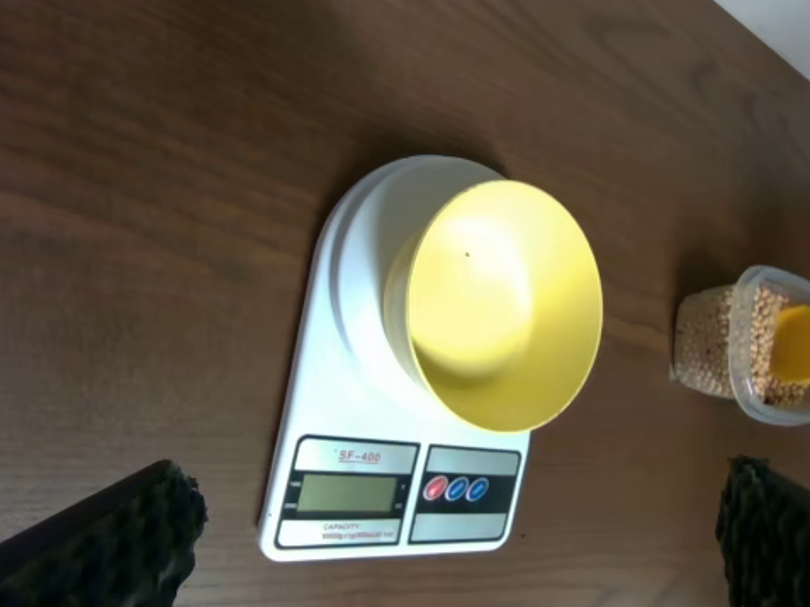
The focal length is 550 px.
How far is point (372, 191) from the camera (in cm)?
27.4
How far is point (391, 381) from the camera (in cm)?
27.1
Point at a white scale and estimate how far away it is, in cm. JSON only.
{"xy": [396, 482], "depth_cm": 29.1}
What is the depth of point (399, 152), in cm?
32.2
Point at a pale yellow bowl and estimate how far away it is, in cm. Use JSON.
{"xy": [493, 284], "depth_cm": 30.5}
